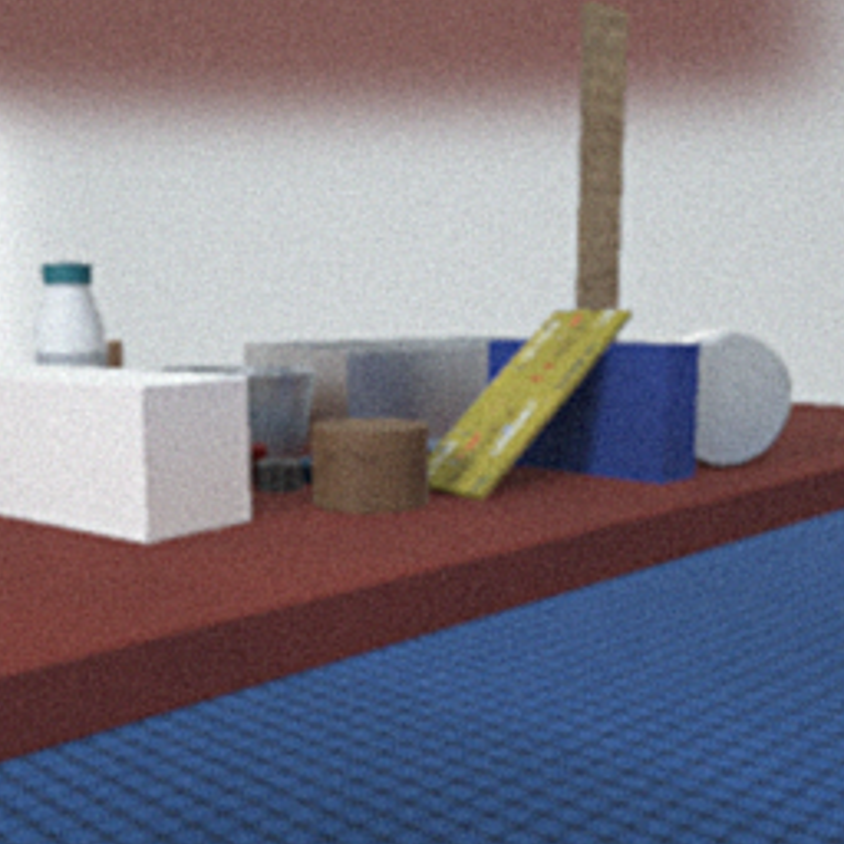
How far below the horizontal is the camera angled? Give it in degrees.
6°.
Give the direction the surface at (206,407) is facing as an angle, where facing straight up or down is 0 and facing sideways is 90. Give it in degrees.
90°.
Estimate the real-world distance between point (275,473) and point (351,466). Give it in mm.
77 millimetres.
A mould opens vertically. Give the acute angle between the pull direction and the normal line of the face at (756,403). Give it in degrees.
90°.
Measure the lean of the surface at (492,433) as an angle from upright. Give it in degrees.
55°.
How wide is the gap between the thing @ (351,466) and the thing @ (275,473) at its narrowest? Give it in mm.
25 millimetres.
